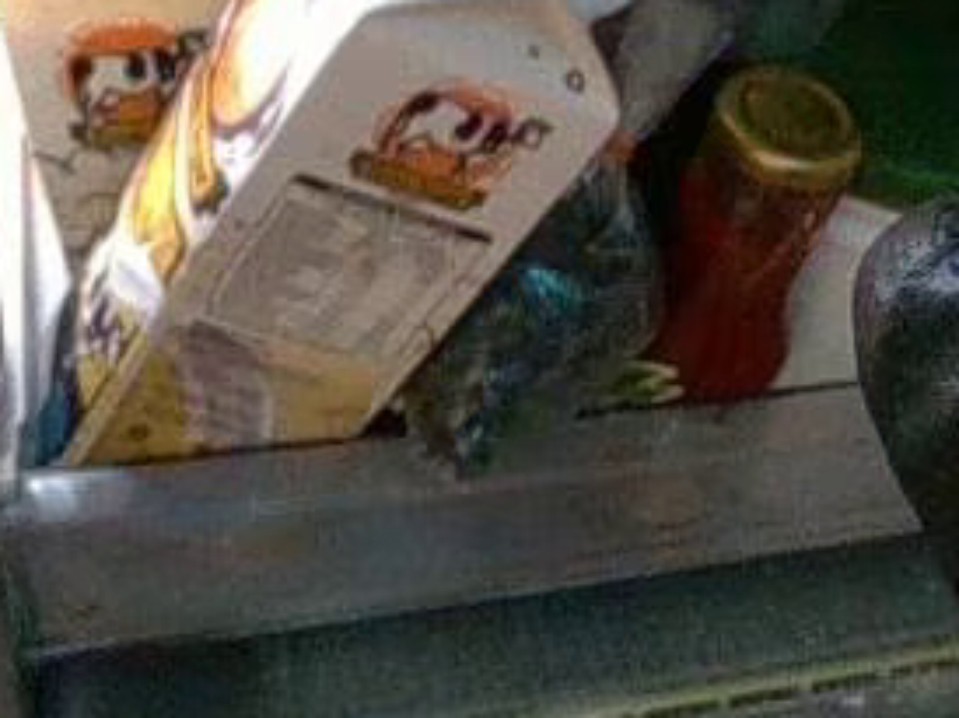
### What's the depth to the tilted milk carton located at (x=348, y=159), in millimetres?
Its depth is about 311 millimetres.

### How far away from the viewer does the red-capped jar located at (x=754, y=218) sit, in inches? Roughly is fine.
Its depth is about 14 inches.

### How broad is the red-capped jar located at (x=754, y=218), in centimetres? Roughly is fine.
It's about 4 centimetres across.

